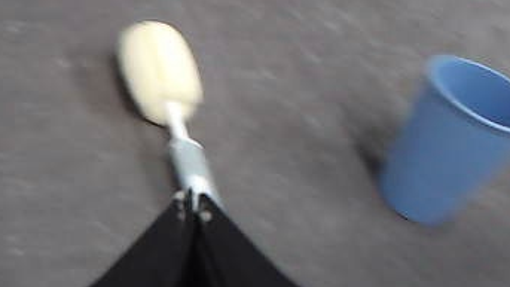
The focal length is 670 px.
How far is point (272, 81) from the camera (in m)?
0.606
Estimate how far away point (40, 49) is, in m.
0.535
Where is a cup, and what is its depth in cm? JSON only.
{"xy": [473, 116], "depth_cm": 43.7}
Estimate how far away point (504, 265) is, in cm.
49.6
